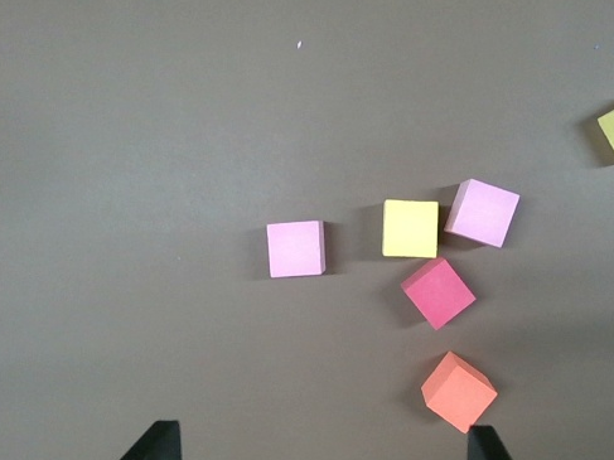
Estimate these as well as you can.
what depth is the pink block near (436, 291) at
56.2 cm.
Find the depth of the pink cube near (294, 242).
56.1 cm.
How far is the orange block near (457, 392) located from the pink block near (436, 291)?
12.3 cm.
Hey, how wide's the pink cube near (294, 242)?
6.2 cm.
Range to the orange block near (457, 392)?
57.5 cm.
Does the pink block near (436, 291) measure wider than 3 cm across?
Yes.
